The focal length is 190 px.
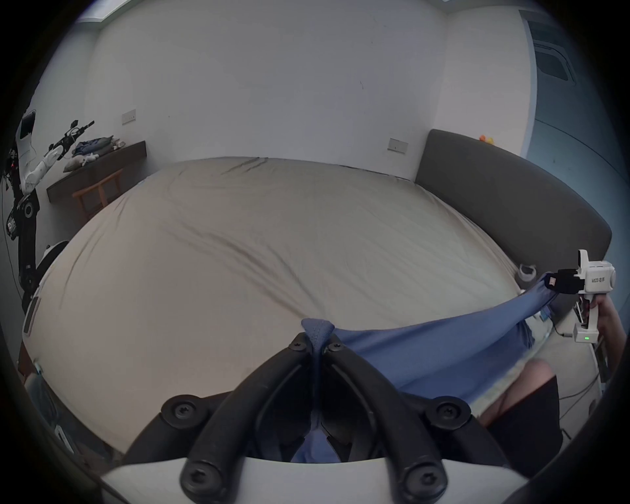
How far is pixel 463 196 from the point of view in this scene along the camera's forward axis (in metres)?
0.895

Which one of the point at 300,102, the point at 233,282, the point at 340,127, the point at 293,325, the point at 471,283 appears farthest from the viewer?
the point at 340,127

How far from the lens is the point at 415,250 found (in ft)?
1.668

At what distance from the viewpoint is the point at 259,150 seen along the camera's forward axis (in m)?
1.141

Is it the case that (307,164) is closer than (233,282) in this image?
No

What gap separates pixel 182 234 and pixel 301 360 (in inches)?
19.76

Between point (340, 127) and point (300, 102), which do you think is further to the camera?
point (340, 127)

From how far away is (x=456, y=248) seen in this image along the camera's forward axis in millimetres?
567

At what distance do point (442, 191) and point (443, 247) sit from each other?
0.806m

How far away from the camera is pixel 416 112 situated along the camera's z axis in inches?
40.85

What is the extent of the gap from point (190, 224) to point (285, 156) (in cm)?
95.8

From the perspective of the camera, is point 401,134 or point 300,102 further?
point 401,134

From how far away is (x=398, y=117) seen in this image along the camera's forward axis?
3.518 ft

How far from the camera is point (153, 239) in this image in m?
0.387

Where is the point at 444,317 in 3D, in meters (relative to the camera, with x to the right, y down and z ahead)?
(0.275, 0.137, 0.321)

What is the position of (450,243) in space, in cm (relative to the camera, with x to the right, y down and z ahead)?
(51.4, -3.7, 59.1)

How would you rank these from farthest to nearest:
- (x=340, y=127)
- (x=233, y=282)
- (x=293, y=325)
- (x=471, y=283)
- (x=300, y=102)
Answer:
1. (x=340, y=127)
2. (x=300, y=102)
3. (x=471, y=283)
4. (x=233, y=282)
5. (x=293, y=325)

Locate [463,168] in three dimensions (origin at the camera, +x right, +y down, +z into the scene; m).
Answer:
(0.936, -0.536, 0.858)

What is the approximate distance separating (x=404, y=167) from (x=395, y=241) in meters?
1.158

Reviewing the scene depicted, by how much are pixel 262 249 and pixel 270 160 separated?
3.126 ft

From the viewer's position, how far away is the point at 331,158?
4.098 feet

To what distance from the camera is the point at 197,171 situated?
85.7 centimetres

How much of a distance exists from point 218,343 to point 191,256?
228 mm
